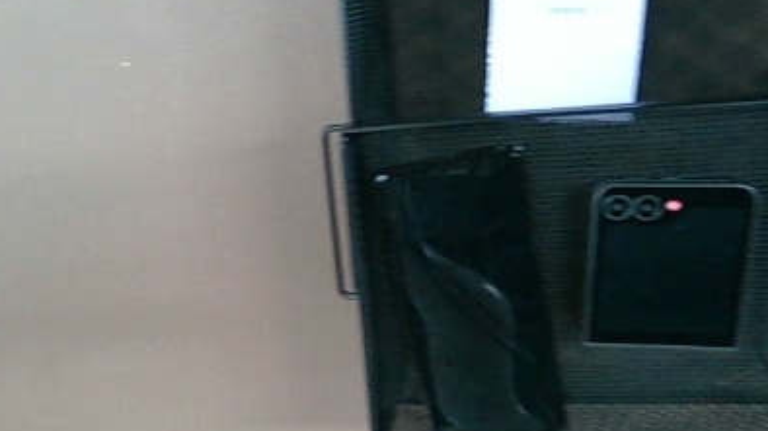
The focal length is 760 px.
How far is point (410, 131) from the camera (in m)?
0.357
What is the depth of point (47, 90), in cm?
52.7
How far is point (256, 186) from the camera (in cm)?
52.4
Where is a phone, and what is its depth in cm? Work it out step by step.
Pixel: (669, 242)
Endpoints: (587, 260), (745, 267)
Size in pixels = √((745 - 587)² + (267 - 260)²) = 158 px
Real size ≈ 7.1 cm
Distance from the camera = focal length · real size / size in pixels = 760 · 7.1 / 158 = 34.2 cm
